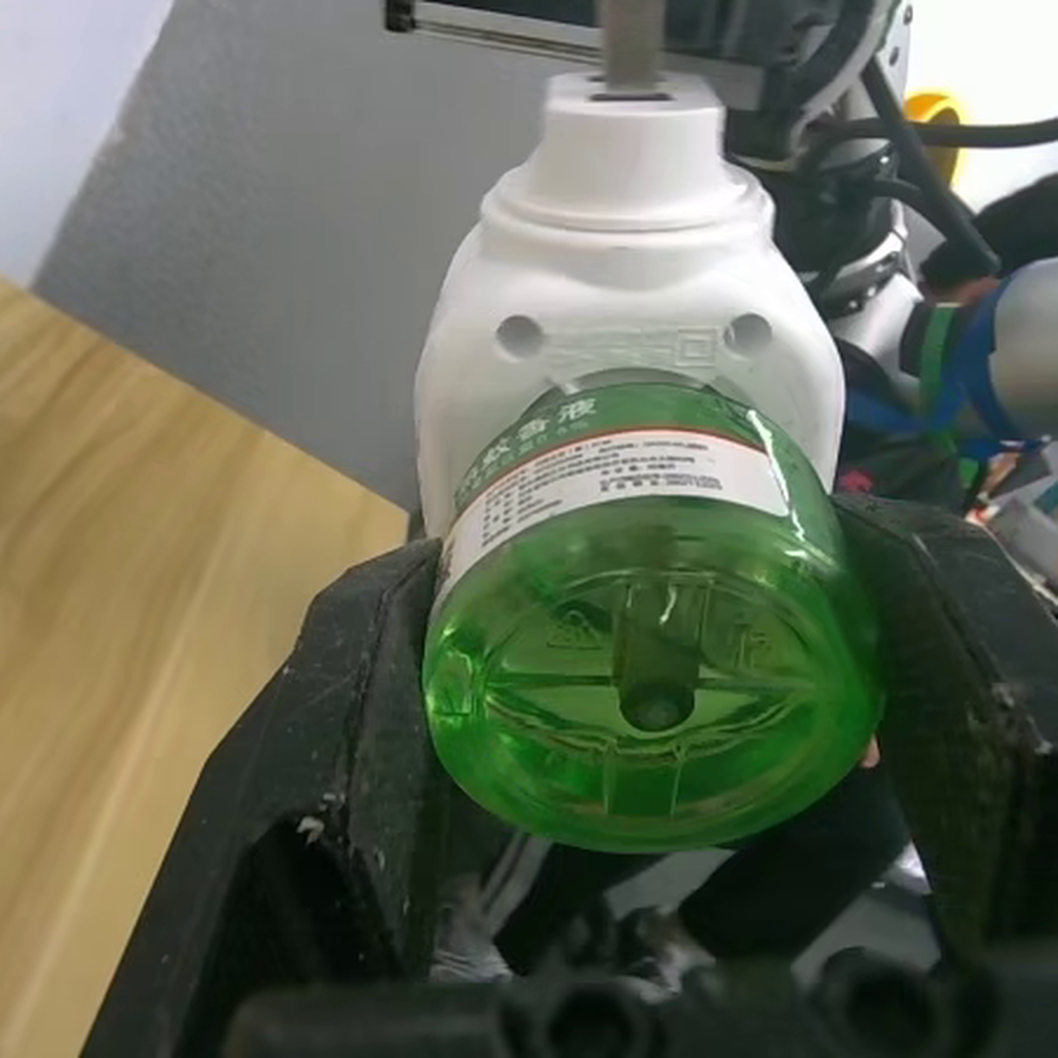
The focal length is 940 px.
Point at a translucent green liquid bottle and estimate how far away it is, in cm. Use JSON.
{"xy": [650, 646], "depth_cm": 8.2}
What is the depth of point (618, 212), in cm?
9.9
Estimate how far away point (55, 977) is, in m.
0.236
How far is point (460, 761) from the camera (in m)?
0.086
